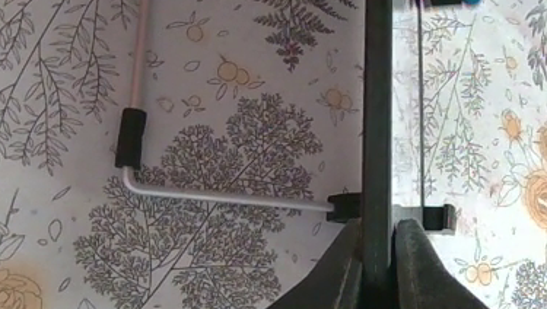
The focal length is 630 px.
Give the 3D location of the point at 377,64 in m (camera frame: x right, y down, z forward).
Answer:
(0.021, -0.018, 0.126)

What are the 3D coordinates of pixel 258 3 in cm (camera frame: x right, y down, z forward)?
(-0.6, -8.0, 33.8)

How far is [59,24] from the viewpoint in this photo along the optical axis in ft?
0.961

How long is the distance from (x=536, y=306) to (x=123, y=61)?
269 mm

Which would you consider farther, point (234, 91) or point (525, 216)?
point (525, 216)

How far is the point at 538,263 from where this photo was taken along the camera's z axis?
1.215ft

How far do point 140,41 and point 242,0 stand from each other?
0.060 m

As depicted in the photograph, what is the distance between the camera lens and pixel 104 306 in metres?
0.268

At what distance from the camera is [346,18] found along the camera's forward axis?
1.178 feet

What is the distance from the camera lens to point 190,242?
0.948ft

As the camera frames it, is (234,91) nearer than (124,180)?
No

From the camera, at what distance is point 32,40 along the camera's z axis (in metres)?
0.287

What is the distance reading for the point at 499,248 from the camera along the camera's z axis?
36.1cm

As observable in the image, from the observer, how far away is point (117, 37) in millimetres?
302

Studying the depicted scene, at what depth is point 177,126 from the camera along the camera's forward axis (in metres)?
0.302

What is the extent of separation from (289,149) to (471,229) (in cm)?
12.2

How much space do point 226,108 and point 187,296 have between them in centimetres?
9.1

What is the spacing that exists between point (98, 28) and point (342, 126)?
12.7 cm

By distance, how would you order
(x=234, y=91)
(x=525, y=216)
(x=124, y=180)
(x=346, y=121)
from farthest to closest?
1. (x=525, y=216)
2. (x=346, y=121)
3. (x=234, y=91)
4. (x=124, y=180)

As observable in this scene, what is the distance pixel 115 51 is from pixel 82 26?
17 mm

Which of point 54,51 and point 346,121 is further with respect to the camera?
point 346,121

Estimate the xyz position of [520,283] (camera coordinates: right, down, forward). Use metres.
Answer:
(0.148, 0.078, 0.360)

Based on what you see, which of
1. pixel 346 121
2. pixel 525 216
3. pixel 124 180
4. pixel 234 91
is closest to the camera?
pixel 124 180
